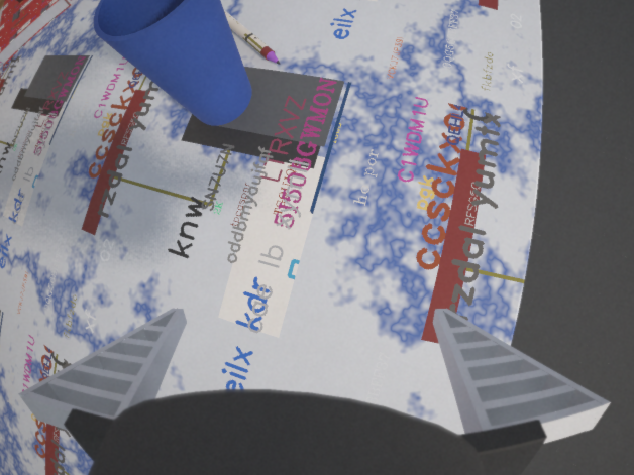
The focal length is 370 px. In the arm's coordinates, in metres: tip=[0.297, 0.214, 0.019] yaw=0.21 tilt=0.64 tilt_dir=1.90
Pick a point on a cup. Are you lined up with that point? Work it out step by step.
Cup: pixel (181, 39)
Going straight down, the gripper lands at: (335, 309)
Gap right in the image: about -0.062 m
Gap up in the image: about 0.120 m
Image right, in the arm's axes = (cos(yaw), sin(yaw)) = (cos(0.21), sin(0.21)) = (0.978, 0.208)
Image up, in the arm's axes = (-sin(yaw), cos(yaw)) = (-0.208, 0.978)
Move = gap right * image right + gap up * image up = -0.062 * (0.978, 0.208) + 0.120 * (-0.208, 0.978) = (-0.086, 0.104) m
Goal = tip + move = (0.297, 0.214) + (-0.086, 0.104) = (0.211, 0.318) m
Length of the move = sqrt((-0.086)^2 + 0.104^2) = 0.135 m
Lined up (within 0.02 m)? 0.135 >= 0.02, so no
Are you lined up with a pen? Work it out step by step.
Pen: pixel (251, 39)
Going straight down, the gripper lands at: (335, 309)
Gap right in the image: about -0.060 m
Gap up in the image: about 0.189 m
Image right, in the arm's axes = (cos(yaw), sin(yaw)) = (cos(0.21), sin(0.21)) = (0.978, 0.208)
Image up, in the arm's axes = (-sin(yaw), cos(yaw)) = (-0.208, 0.978)
Move = gap right * image right + gap up * image up = -0.060 * (0.978, 0.208) + 0.189 * (-0.208, 0.978) = (-0.098, 0.172) m
Goal = tip + move = (0.297, 0.214) + (-0.098, 0.172) = (0.199, 0.386) m
Length of the move = sqrt((-0.098)^2 + 0.172^2) = 0.198 m
Lined up (within 0.02 m)? 0.198 >= 0.02, so no
